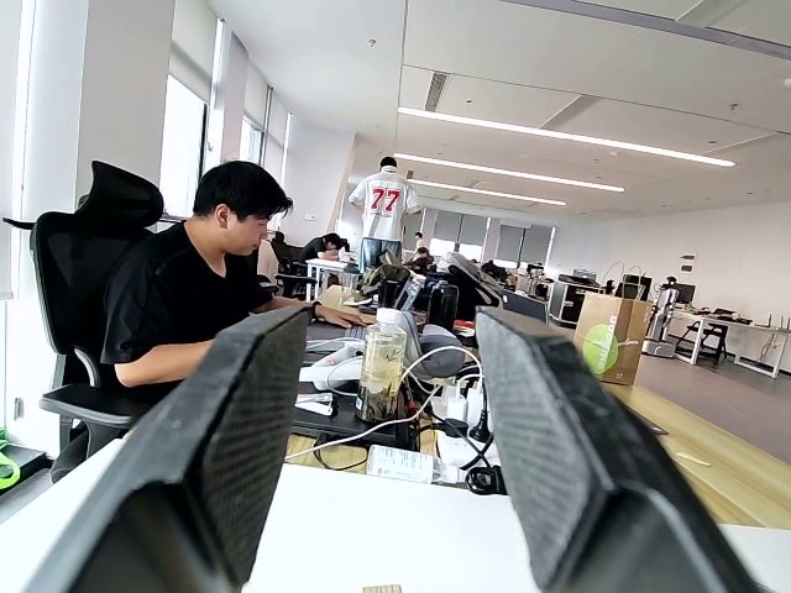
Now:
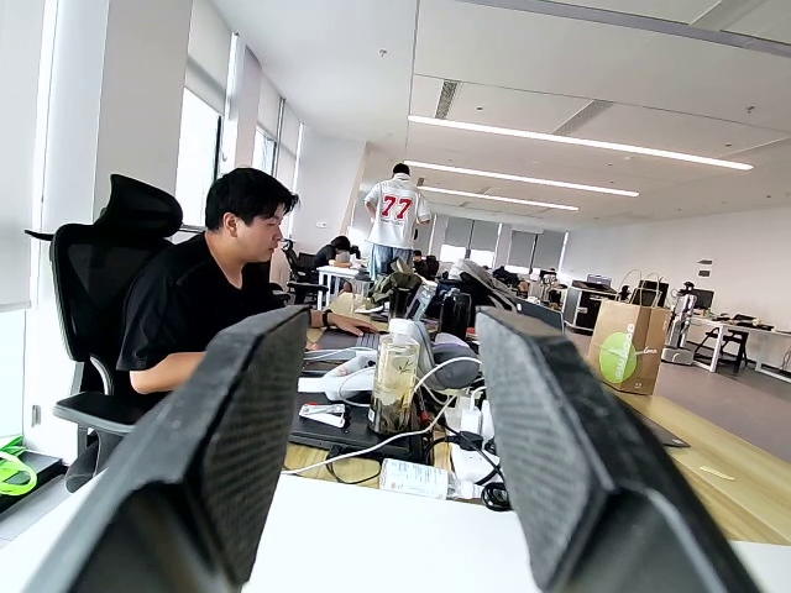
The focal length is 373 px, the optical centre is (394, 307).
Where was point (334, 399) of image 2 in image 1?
[322, 388]
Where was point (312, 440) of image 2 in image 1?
[300, 428]
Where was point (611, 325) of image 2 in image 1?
[594, 317]
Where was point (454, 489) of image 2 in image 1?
[439, 474]
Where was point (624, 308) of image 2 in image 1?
[607, 300]
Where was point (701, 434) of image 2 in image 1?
[680, 422]
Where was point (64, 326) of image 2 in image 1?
[47, 318]
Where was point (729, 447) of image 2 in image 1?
[706, 434]
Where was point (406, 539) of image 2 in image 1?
[391, 521]
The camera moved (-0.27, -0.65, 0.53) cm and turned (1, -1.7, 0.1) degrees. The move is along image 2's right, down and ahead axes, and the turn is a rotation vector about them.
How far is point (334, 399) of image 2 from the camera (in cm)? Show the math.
Match in image 1: (322, 388)
Lens distortion: small
Without the rotation = (322, 388) rotated by (-1, 1.7, -0.1) degrees = (333, 395)
Parallax in y = 395 - 399 = -4 px, too small to triangulate
Depth ≈ 67.5 cm
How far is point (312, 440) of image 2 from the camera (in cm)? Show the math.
Match in image 1: (300, 428)
Lens distortion: small
Without the rotation = (300, 428) rotated by (-1, 1.7, -0.1) degrees = (311, 435)
Parallax in y = 435 - 440 = -5 px, too small to triangulate
Depth ≈ 58.5 cm
